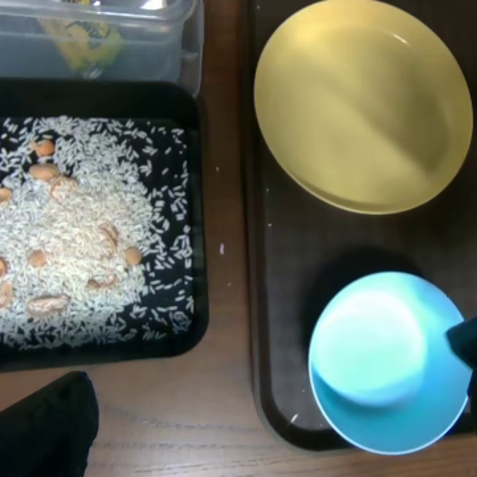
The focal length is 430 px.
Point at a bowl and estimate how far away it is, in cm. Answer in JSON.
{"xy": [391, 361], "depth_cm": 32.7}
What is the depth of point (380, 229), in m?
0.350
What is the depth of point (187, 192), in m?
0.324
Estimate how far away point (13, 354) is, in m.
0.285
